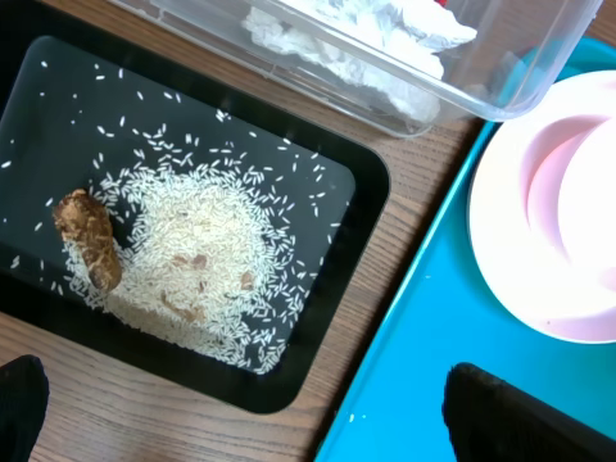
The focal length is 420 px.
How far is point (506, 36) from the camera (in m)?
0.239
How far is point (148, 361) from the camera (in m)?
0.288
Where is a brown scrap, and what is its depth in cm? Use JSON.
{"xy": [80, 212], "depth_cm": 26.9}
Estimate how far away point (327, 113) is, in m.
0.294
